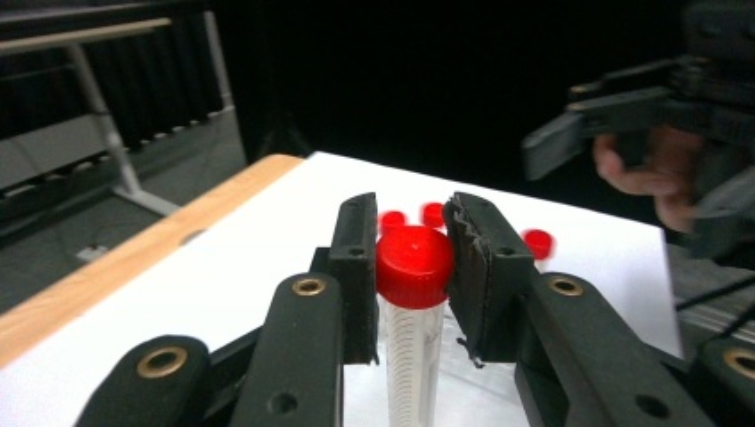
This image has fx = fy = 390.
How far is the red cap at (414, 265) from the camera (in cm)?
9.5
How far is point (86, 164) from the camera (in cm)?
193.2
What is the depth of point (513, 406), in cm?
28.7
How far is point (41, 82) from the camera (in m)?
1.63
